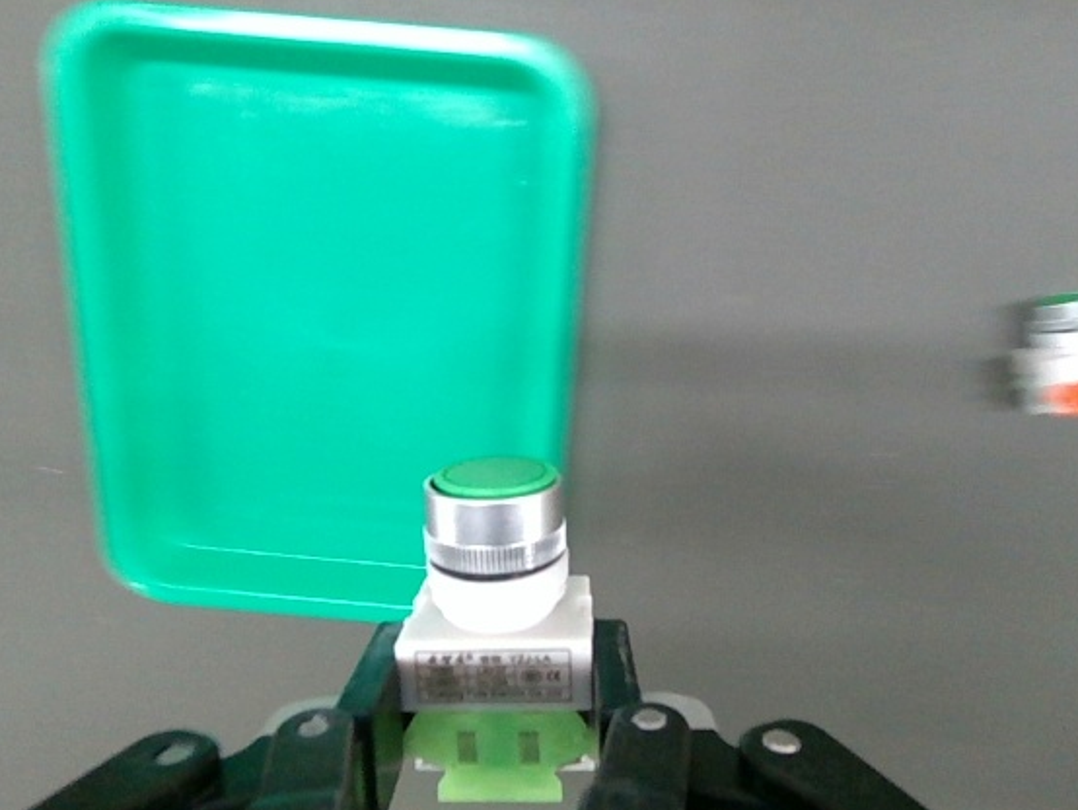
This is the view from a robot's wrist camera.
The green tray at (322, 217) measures 0.269 meters across.
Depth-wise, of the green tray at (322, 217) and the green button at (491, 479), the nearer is the green button.
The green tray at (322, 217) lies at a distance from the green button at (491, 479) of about 0.307 meters.
